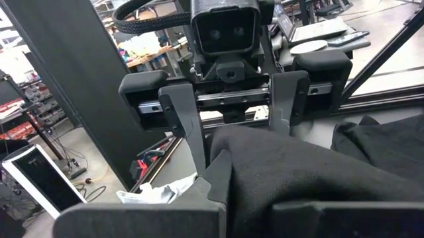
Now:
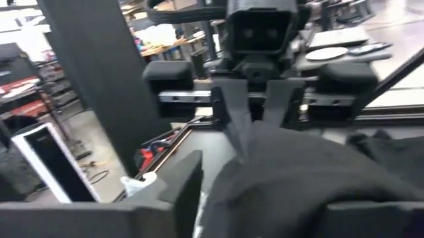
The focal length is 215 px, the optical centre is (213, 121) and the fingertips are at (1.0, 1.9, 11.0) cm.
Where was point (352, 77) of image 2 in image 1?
[325, 64]
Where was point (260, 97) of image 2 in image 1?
[238, 96]
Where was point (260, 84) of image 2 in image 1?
[236, 83]
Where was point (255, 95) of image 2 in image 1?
[233, 95]
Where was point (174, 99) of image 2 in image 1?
[154, 109]
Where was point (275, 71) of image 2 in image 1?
[249, 68]
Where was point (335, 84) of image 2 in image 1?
[312, 73]
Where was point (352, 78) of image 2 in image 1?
[325, 65]
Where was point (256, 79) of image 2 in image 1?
[231, 79]
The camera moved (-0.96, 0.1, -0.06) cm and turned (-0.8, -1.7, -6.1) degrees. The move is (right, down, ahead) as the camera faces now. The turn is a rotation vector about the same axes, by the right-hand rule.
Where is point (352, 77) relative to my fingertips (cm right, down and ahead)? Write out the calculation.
Same point in image 1: (325, 64)
Lens distortion: small, but the point shifts too little to triangulate reliably
Estimated depth ≈ 16.2 cm
Right of the camera = (x − centre x) × depth ÷ focal length = (352 − 213) × 16.2 ÷ 215 = 10.5 cm
Down from the camera = (y − centre y) × depth ÷ focal length = (77 − 121) × 16.2 ÷ 215 = -3.3 cm
From the fingertips = (right, down, depth) − fingertips = (10.5, -3.3, 16.2) − (1.0, 1.9, 11.0) = (9.5, -5.2, 5.2) cm
Between the fingers? no
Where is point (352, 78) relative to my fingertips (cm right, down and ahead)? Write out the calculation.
Same point in image 1: (325, 65)
Lens distortion: small, but the point shifts too little to triangulate reliably
Estimated depth ≈ 16.2 cm
Right of the camera = (x − centre x) × depth ÷ focal length = (352 − 213) × 16.2 ÷ 215 = 10.5 cm
Down from the camera = (y − centre y) × depth ÷ focal length = (78 − 121) × 16.2 ÷ 215 = -3.2 cm
From the fingertips = (right, down, depth) − fingertips = (10.5, -3.2, 16.2) − (1.0, 1.9, 11.0) = (9.5, -5.1, 5.2) cm
Between the fingers? no
